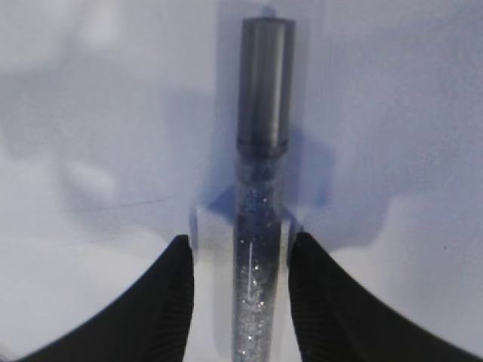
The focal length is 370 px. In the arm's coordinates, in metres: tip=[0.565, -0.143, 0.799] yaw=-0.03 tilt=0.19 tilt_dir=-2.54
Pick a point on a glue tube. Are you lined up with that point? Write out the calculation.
Glue tube: pixel (261, 226)
Spot straight below the gripper: (239, 244)
Error right in the picture ~ 0.008 m
Error up in the picture ~ 0.013 m
Picture right, in the arm's axes = (cos(yaw), sin(yaw)) = (cos(-0.03), sin(-0.03)) = (1.000, -0.030)
Picture up, in the arm's axes = (-sin(yaw), cos(yaw)) = (0.030, 1.000)
Move = error right * picture right + error up * picture up = 0.008 * (1.000, -0.030) + 0.013 * (0.030, 1.000) = (0.008, 0.013) m
Goal = tip + move = (0.565, -0.143) + (0.008, 0.013) = (0.573, -0.130) m
Distance to move = sqrt(0.008**2 + 0.013**2) = 0.015 m
Lined up (within 0.02 m)? 0.015 < 0.02, so yes
